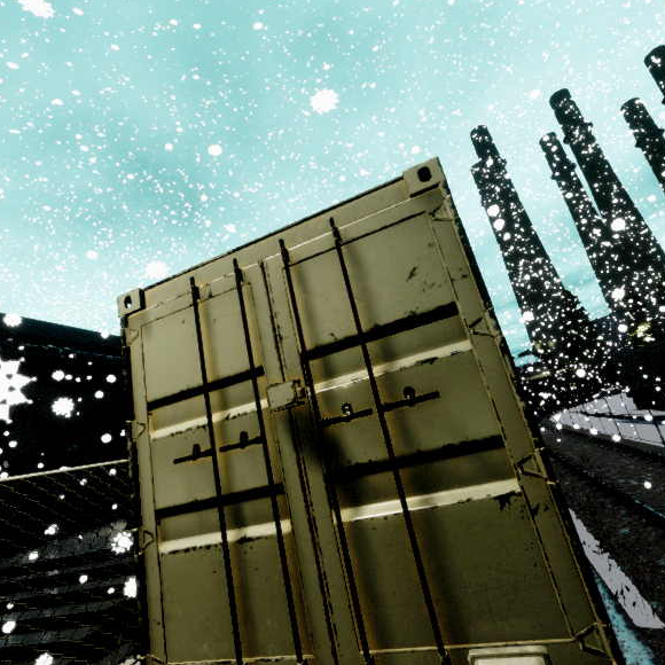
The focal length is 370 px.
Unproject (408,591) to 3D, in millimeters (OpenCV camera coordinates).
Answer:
(379, 1278, 1826)

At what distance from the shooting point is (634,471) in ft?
33.1

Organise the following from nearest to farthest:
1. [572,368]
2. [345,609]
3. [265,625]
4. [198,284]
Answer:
[345,609] → [265,625] → [198,284] → [572,368]

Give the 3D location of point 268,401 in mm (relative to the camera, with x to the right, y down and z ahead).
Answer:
(-382, 416, 2230)

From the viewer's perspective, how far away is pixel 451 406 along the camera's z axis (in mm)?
1905

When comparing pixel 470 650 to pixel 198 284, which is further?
pixel 198 284

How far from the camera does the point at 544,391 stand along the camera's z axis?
168 feet

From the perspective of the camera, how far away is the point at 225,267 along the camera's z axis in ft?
8.62

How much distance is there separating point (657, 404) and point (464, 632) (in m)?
28.5

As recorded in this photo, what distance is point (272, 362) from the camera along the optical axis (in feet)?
7.65

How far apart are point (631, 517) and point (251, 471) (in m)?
8.30

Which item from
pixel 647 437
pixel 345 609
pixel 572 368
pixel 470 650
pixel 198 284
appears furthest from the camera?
pixel 572 368

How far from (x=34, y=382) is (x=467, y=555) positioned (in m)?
19.8

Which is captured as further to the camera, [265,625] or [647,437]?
[647,437]

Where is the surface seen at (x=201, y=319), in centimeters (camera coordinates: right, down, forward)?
(-93, -10, 262)

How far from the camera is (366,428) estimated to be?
2049 mm

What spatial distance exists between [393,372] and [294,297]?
0.77m

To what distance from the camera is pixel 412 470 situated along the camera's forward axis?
195 centimetres

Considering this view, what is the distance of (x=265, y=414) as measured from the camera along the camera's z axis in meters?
2.30

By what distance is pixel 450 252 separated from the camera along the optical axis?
80.3 inches

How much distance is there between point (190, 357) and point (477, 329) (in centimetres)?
189

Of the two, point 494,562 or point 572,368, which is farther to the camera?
point 572,368

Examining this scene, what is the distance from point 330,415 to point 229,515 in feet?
2.98
